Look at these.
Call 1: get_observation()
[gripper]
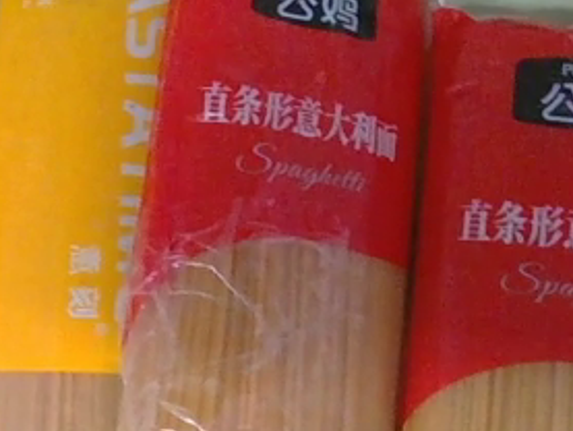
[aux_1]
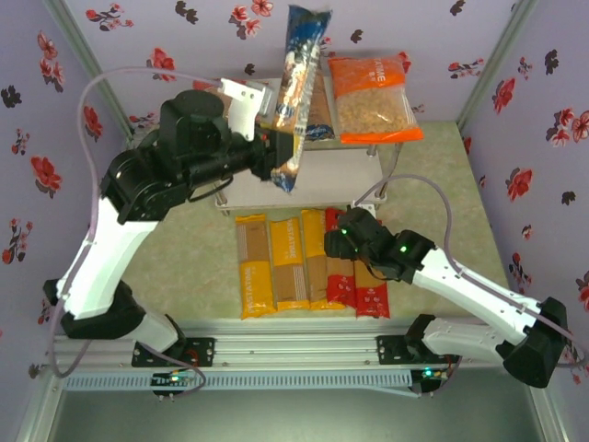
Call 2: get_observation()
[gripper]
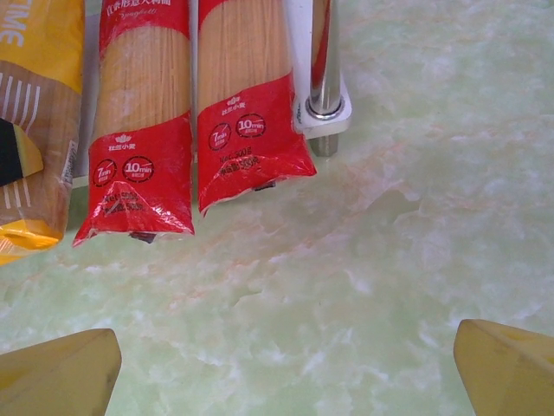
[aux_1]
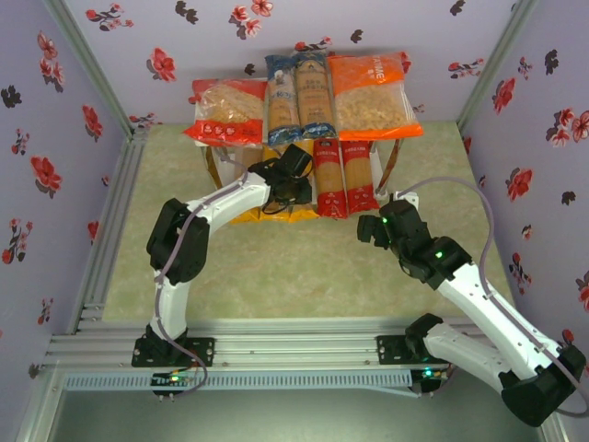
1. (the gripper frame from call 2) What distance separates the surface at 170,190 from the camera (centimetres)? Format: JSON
{"value_cm": 23.5}
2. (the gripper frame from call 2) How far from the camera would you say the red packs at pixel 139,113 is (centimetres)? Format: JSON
{"value_cm": 25.3}
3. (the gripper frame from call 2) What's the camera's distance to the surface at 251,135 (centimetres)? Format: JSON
{"value_cm": 22.3}
